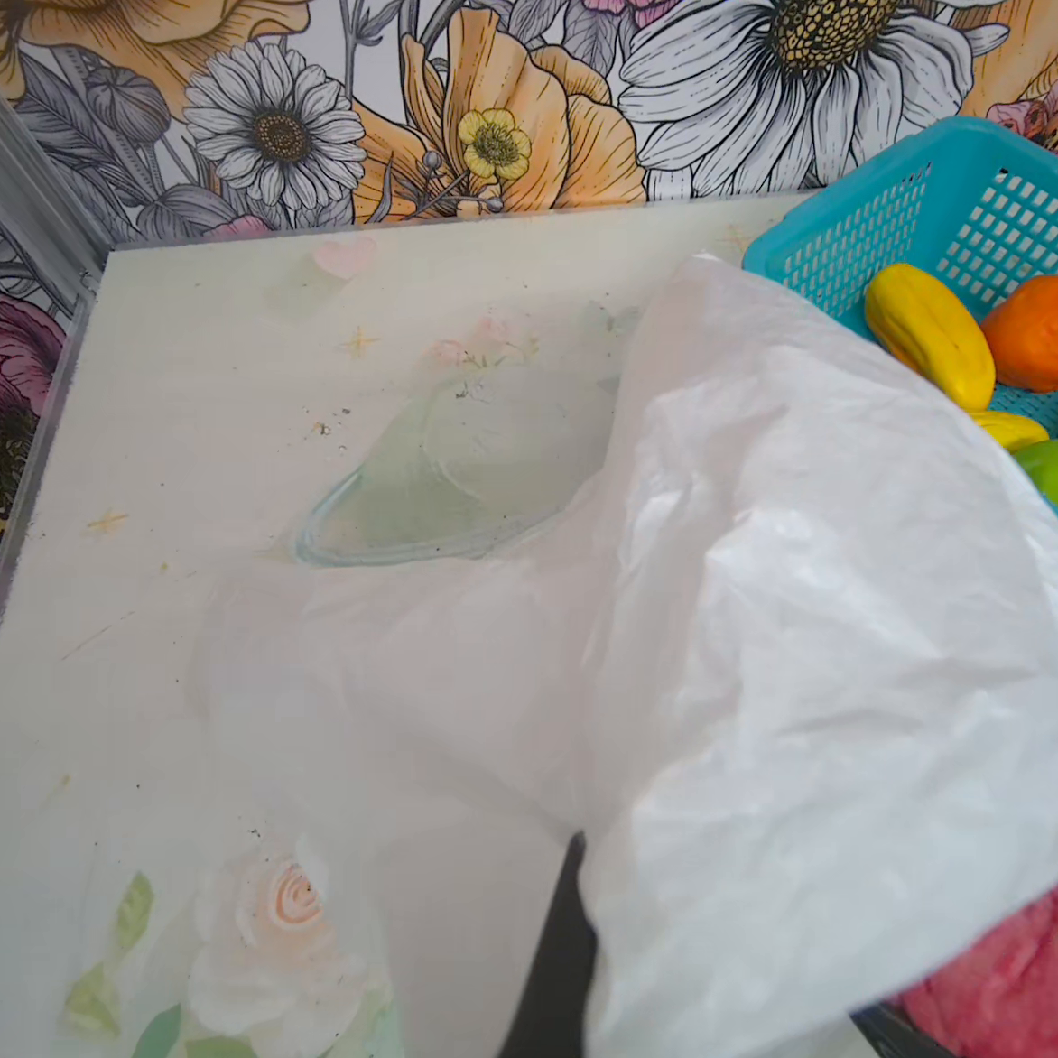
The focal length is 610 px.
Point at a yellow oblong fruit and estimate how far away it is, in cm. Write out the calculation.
Position in the image: (925, 329)
Endpoints: (871, 281), (994, 380)
Size in the image = √((994 − 871)² + (380 − 281)²) = 158 px
Real size ≈ 11.2 cm
Distance = focal length × real size / size in the image = 610 × 11.2 / 158 = 43.2 cm
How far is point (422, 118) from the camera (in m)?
0.494
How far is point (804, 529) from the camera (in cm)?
8.6
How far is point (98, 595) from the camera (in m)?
0.368
